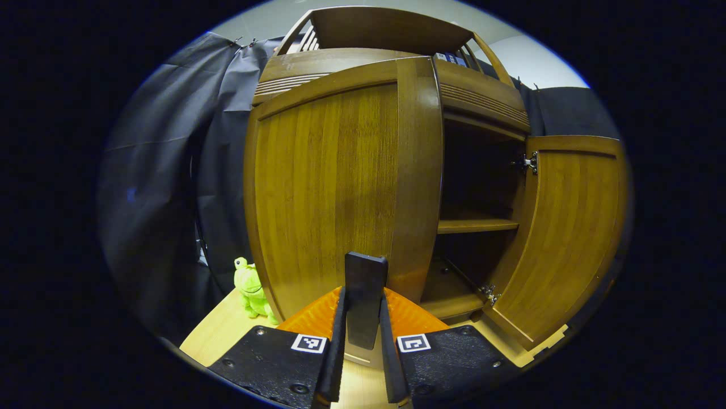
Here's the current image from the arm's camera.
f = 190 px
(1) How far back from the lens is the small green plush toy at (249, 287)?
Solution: Estimated at 36.9 centimetres.
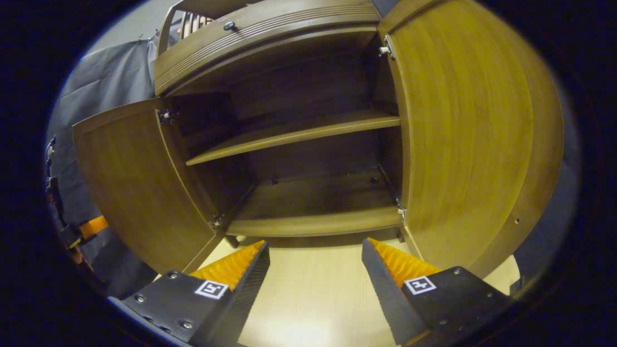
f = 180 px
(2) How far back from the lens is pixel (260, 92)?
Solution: Estimated at 29.5 centimetres.
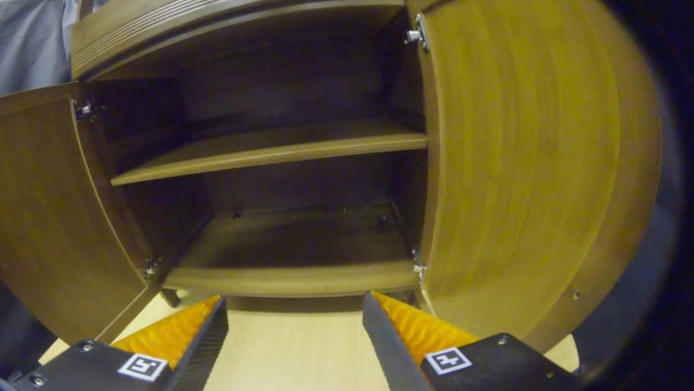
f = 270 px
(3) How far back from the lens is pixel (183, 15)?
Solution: Estimated at 10.2 centimetres.
